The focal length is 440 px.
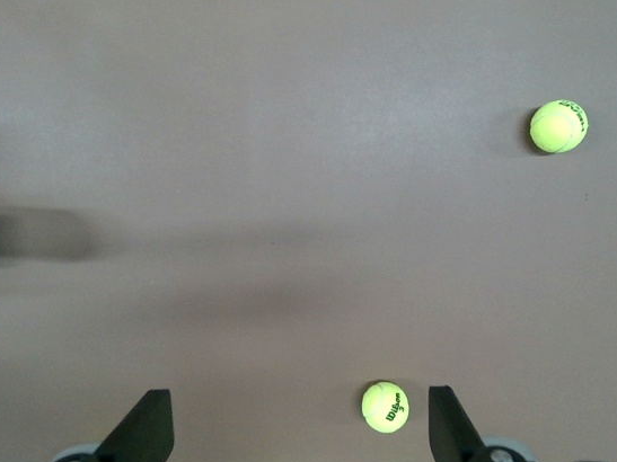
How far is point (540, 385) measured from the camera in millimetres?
642

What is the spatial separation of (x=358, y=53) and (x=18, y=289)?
1.989ft

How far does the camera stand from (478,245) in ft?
2.016

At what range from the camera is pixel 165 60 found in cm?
60.5

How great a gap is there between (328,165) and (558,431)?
543 mm

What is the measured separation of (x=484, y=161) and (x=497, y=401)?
1.202ft

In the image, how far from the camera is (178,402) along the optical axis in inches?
27.03

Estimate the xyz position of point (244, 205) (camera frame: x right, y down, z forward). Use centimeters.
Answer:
(-9.1, -3.6, 63.0)

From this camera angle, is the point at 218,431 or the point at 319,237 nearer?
the point at 319,237

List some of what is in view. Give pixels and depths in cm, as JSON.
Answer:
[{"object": "tennis ball", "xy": [386, 405], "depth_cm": 60.4}]

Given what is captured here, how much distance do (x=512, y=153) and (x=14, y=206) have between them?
71.8 centimetres

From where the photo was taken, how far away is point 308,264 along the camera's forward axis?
2.090ft

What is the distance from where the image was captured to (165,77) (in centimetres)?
60.9

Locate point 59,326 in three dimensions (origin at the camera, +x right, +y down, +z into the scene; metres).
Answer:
(-0.380, 0.146, 0.679)

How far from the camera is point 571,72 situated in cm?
56.8

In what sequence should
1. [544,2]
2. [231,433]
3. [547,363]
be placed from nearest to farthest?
[544,2], [547,363], [231,433]

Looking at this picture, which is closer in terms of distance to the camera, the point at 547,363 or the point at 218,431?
the point at 547,363

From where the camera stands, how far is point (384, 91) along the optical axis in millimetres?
591
